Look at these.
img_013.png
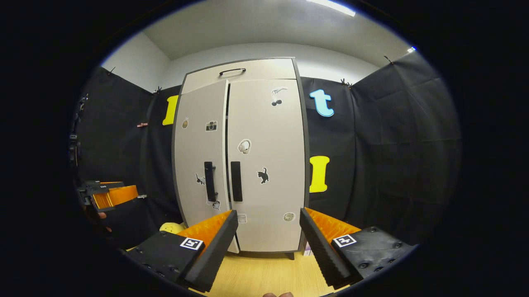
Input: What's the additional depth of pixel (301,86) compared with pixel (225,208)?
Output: 60 millimetres
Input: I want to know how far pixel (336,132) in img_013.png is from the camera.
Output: 957 millimetres
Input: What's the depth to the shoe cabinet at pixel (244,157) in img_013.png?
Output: 408 millimetres
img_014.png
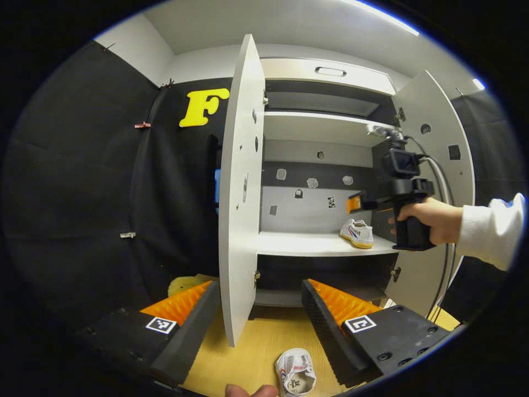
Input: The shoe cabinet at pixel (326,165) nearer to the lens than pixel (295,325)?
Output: no
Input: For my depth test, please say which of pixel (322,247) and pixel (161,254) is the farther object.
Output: pixel (161,254)
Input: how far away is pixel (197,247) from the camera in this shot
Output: 873 millimetres
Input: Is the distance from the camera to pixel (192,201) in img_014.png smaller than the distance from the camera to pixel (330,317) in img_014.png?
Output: no
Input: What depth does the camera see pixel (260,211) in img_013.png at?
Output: 404 millimetres
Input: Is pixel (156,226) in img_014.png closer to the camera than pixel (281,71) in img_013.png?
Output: no
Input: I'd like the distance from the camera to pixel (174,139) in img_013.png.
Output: 420 millimetres
